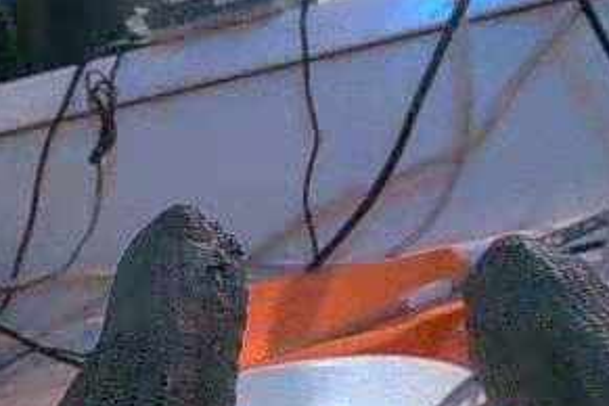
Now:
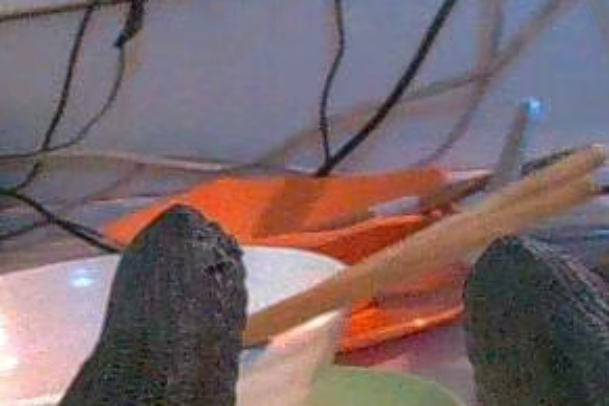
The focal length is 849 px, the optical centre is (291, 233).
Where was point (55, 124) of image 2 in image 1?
[24, 248]
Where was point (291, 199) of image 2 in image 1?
[303, 296]
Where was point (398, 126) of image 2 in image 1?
[383, 209]
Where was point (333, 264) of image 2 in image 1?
[448, 362]
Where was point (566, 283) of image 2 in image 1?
on the gripper
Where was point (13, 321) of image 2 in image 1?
out of view
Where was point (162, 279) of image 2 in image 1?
on the gripper
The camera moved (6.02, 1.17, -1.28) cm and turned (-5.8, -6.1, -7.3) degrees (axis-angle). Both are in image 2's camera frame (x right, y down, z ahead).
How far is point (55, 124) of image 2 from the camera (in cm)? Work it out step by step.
Same point in image 1: (24, 248)
Lens distortion: small
With the camera's turn undone = (24, 248) rotated by (5.8, 6.1, 7.3) degrees = (125, 135)
Disparity in x = 125 − 55 = 70 px
Pixels from centre = 125 − 291 = -166 px
Depth = (focal length × move right − pixels from centre × move ahead) ÷ disparity = (849 × 6.02 − (-166) × (-1.28)) ÷ 70 = (5110.98 − 212.48) ÷ 70 = 4898.5 ÷ 70 = 70.0 cm
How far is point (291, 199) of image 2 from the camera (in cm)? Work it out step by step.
Same point in image 1: (303, 296)
Lens distortion: small
With the camera's turn undone = (303, 296) rotated by (5.8, 6.1, 7.3) degrees = (391, 217)
Disparity in x = 391 − 291 = 100 px
Pixels from centre = 391 − 291 = 100 px
Depth = (focal length × move right − pixels from centre × move ahead) ÷ disparity = (849 × 6.02 − 100 × (-1.28)) ÷ 100 = (5110.98 − (-128)) ÷ 100 = 5238.98 ÷ 100 = 52.4 cm
